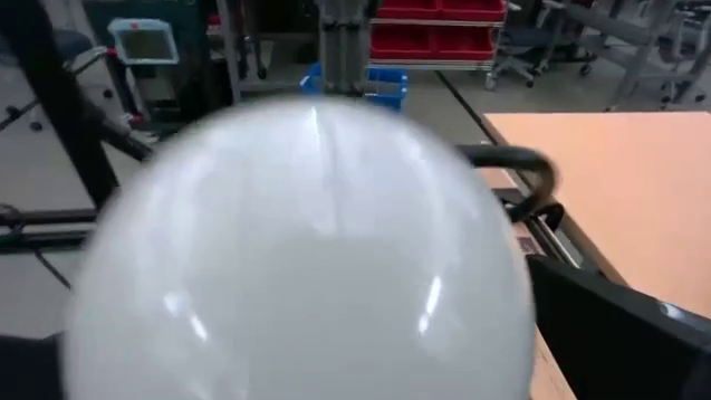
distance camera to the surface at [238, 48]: 2.37 metres
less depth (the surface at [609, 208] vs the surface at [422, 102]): the surface at [609, 208]
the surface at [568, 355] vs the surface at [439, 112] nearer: the surface at [568, 355]
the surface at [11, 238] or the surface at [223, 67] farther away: the surface at [223, 67]
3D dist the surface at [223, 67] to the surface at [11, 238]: 2.10 metres
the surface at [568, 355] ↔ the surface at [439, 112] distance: 2.91 metres
